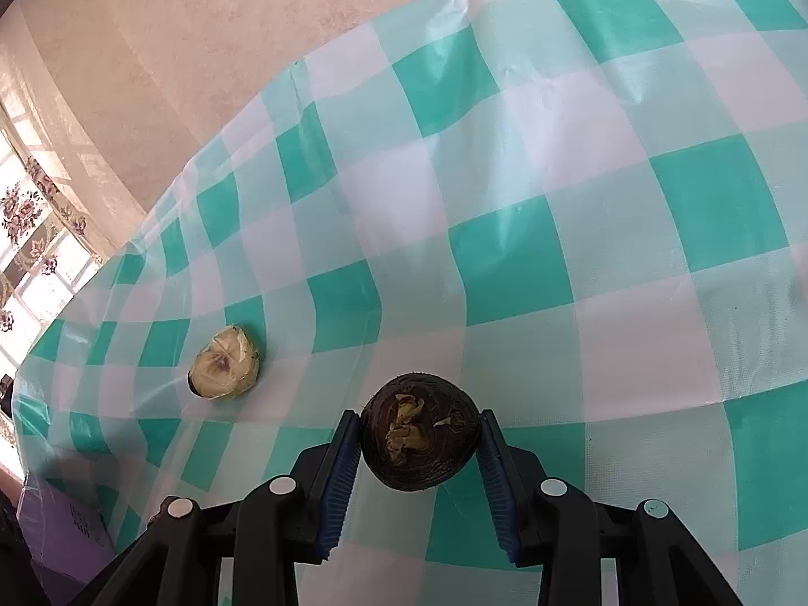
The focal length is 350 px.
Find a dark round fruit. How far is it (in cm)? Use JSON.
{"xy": [420, 425], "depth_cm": 10.6}
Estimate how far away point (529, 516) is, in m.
0.07
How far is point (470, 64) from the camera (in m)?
0.14
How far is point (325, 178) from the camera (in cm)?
20.9
